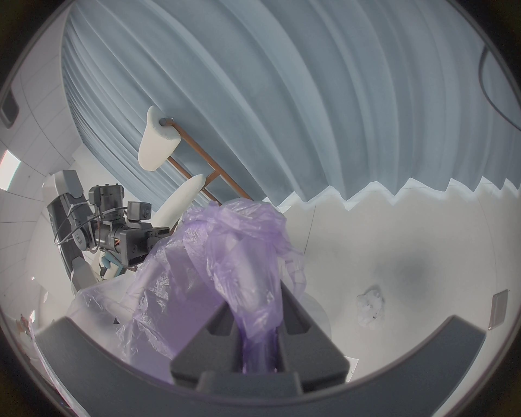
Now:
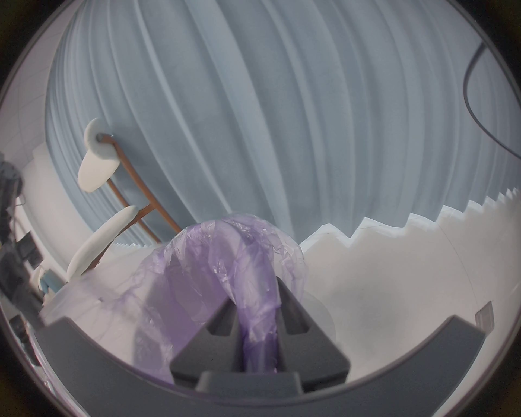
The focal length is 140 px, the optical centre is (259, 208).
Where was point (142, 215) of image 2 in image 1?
[208, 182]
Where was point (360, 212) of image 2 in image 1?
[405, 172]
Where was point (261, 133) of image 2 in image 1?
[315, 101]
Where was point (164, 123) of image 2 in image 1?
[218, 100]
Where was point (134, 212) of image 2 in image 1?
[204, 179]
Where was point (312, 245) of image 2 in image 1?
[360, 200]
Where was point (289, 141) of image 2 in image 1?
[339, 107]
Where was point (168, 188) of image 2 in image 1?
[227, 156]
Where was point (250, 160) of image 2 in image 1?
[304, 124]
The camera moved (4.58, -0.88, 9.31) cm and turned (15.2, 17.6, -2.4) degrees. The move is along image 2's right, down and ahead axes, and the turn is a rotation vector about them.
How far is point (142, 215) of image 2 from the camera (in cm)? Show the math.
Match in image 1: (208, 182)
Lens distortion: too large to triangulate
Estimated depth ≈ 46.3 cm
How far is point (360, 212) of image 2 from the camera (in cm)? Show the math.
Match in image 1: (405, 172)
Lens distortion: too large to triangulate
Estimated depth ≈ 40.8 cm
